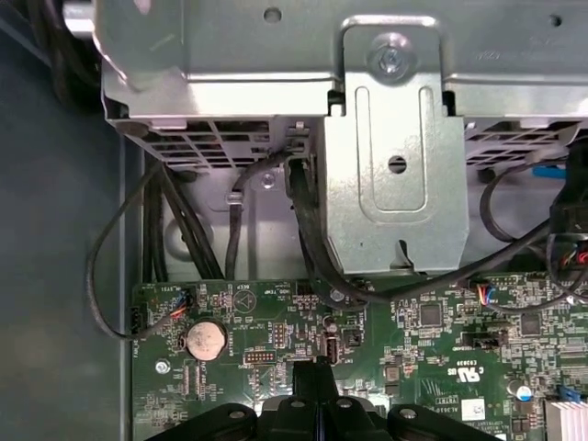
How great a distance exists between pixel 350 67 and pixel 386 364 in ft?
0.504

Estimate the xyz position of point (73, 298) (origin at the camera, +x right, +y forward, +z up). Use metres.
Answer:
(-0.086, 0.143, -0.029)

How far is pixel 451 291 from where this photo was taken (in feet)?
0.666

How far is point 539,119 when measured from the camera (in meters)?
0.131

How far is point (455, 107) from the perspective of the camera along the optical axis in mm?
126

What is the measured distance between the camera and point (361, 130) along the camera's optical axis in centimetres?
12.2

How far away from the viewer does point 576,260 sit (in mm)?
202

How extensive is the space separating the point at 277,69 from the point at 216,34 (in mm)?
23

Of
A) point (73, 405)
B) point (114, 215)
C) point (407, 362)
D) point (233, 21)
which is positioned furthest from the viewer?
point (407, 362)

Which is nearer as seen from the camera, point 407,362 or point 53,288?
point 53,288

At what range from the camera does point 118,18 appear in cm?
6.8

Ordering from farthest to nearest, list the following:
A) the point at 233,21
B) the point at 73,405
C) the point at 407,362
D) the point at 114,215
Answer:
the point at 407,362
the point at 114,215
the point at 73,405
the point at 233,21

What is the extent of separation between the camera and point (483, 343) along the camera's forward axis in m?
0.198

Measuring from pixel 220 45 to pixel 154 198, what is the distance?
116mm

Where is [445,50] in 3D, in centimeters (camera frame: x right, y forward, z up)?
(5.3, 12.5, 6.0)

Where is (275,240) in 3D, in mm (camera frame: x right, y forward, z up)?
(-10, 214, -9)

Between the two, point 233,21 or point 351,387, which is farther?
point 351,387

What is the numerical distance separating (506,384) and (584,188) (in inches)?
4.60

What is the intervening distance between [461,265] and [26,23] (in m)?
0.229

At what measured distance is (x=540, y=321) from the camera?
204 millimetres

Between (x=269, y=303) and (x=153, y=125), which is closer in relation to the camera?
(x=153, y=125)

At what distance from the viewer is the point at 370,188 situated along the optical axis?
120mm

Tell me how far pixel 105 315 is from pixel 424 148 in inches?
6.08
